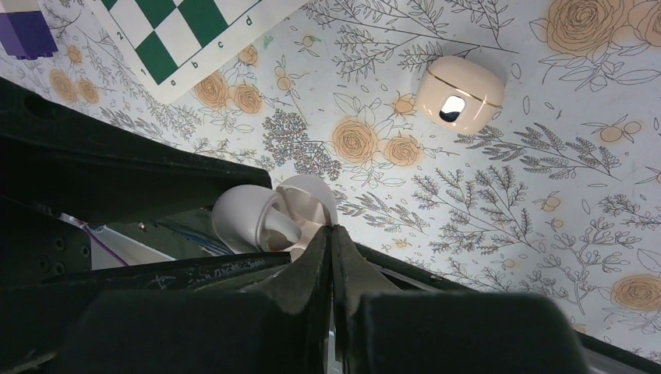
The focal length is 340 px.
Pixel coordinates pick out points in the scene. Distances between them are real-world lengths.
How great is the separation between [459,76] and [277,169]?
19.0 centimetres

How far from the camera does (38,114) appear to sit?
0.092 meters

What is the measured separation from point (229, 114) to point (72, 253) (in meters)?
0.219

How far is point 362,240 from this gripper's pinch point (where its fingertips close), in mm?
200

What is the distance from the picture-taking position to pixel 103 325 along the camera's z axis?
0.105ft

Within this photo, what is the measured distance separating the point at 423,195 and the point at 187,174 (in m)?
0.217

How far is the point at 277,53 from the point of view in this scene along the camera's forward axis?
0.275 m

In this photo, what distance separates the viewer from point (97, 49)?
0.343m

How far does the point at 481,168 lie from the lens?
0.262 meters

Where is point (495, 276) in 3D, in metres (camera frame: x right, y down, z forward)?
(0.148, 0.078, 0.308)

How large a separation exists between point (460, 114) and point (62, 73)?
0.431 meters

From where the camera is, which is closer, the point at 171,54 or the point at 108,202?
the point at 108,202

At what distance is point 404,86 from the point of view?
252 millimetres

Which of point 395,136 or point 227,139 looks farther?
point 227,139

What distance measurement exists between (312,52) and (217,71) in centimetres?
9.8

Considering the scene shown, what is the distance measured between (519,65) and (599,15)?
0.148 feet

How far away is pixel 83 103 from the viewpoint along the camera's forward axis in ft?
1.292

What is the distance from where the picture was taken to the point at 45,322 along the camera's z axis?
0.242 ft

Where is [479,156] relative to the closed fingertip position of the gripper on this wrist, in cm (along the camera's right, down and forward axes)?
(11.3, -4.5, 10.9)

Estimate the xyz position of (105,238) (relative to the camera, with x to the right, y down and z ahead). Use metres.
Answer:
(-0.367, 0.077, 0.537)

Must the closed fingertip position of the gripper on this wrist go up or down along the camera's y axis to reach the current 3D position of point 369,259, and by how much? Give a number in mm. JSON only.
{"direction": "down", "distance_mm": 53}

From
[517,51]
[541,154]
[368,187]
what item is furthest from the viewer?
[368,187]

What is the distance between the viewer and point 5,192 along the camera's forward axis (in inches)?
4.04

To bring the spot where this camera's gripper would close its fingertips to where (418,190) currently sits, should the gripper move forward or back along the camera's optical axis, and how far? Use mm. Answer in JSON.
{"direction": "forward", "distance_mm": 143}

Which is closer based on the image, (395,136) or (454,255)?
(395,136)

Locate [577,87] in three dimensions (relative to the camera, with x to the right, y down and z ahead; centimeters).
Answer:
(15.6, -6.6, 21.3)

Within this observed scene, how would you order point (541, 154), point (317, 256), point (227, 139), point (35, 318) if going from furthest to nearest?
point (227, 139), point (541, 154), point (317, 256), point (35, 318)
